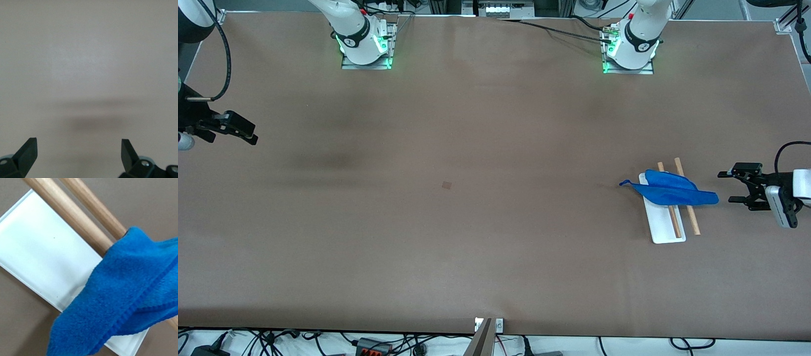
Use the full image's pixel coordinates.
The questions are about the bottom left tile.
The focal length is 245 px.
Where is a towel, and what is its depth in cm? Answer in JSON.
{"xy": [131, 294], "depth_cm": 17.0}
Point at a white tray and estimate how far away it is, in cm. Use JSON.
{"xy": [29, 250], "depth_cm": 28.7}
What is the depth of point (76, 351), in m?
0.160
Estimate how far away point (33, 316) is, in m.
0.282
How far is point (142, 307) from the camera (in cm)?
19.0
